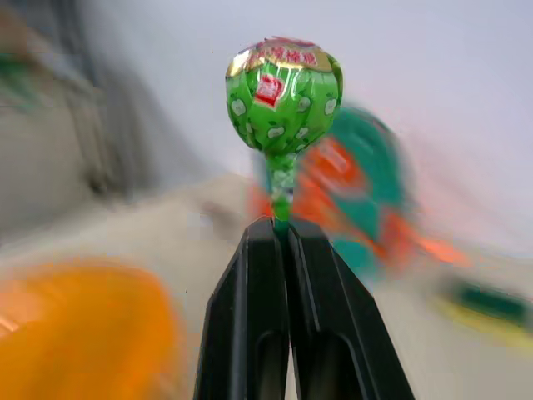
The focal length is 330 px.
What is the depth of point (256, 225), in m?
0.090
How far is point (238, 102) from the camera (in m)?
0.090
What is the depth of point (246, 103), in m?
0.089
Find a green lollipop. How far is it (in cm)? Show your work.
Pixel: (284, 83)
Opposite edges: (227, 99), (315, 140)
Apparent size = √((315 − 227)² + (140 − 99)²) = 97 px
Real size ≈ 2.7 cm
Depth = focal length × real size ÷ apparent size = 330 × 2.7 ÷ 97 = 9.2 cm
